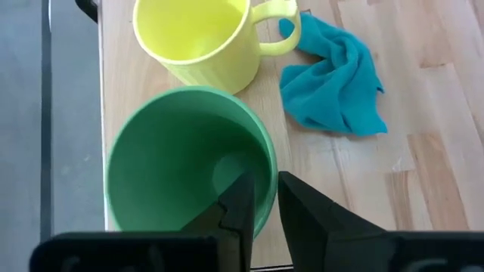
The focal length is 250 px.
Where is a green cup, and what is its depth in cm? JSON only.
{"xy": [193, 139], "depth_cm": 16.3}
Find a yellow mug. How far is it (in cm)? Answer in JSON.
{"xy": [195, 33], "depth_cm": 22.5}
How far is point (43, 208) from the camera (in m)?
1.444
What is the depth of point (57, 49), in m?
1.617
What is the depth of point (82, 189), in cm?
140.6
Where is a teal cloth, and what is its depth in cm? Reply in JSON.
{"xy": [330, 88], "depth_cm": 30.9}
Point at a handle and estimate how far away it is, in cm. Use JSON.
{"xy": [284, 12], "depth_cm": 16.8}
